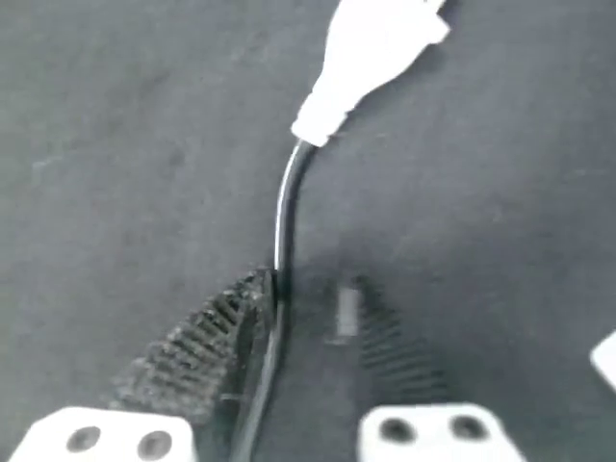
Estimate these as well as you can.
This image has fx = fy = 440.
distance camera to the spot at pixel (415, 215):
10.8 cm
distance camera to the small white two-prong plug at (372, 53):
10.1 cm
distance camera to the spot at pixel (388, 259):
11.1 cm
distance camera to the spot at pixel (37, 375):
12.8 cm
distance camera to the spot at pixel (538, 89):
10.0 cm
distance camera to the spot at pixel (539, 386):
11.3 cm
